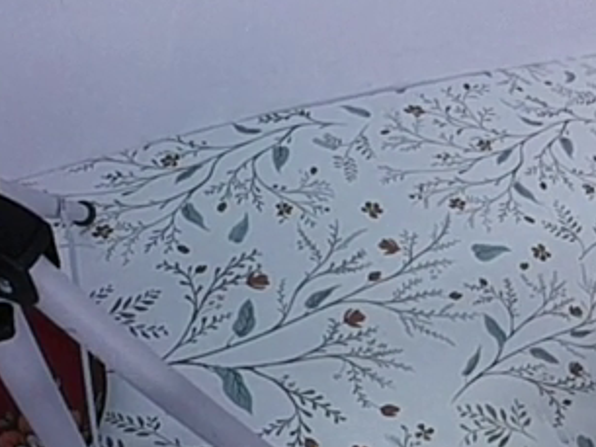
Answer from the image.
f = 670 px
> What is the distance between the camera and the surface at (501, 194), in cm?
55.8 centimeters
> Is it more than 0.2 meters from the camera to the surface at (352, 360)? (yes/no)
yes
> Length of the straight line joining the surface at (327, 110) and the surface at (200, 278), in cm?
22.5 centimeters
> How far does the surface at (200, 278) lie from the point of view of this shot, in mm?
475 millimeters
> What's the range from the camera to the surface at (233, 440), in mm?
219 millimeters
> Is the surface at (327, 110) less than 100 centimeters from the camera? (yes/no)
yes
